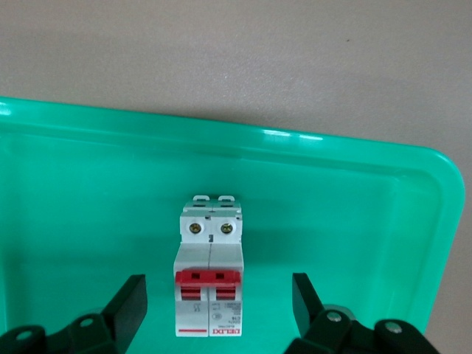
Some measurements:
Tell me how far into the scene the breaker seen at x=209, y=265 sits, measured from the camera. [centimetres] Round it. approx. 14cm
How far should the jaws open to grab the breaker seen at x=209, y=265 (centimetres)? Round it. approx. 3cm
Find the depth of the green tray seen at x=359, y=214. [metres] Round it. approx. 0.21m
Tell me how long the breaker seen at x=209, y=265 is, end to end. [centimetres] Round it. approx. 8cm
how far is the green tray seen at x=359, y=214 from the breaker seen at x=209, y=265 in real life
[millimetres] approx. 122mm
